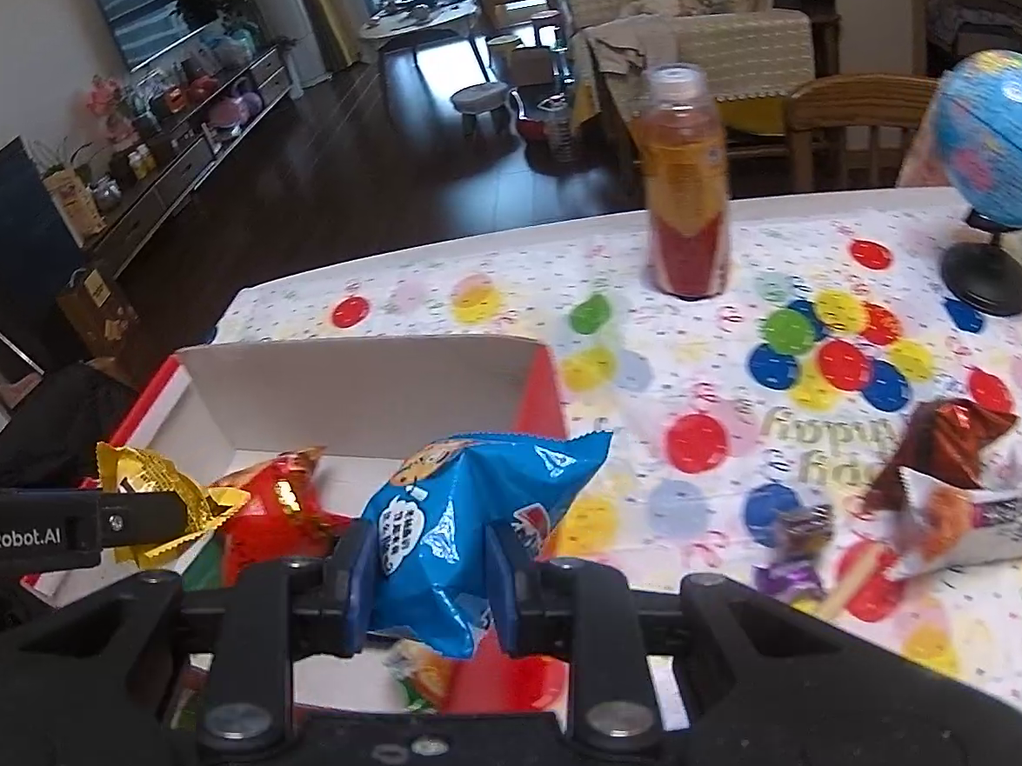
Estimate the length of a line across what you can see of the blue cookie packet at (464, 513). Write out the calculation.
Actual size: about 5.1 cm
Edges: (382, 633), (520, 434)
Size in the image = sqrt((520 - 382)^2 + (633 - 434)^2) = 242 px
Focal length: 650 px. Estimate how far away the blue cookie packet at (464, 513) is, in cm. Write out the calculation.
Distance = focal length * actual size / size in the image = 650 * 5.1 / 242 = 13.7 cm
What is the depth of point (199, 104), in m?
3.115
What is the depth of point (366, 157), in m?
2.991
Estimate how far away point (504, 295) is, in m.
0.572
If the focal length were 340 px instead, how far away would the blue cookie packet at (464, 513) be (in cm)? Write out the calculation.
Distance = focal length * actual size / size in the image = 340 * 5.1 / 242 = 7.2 cm
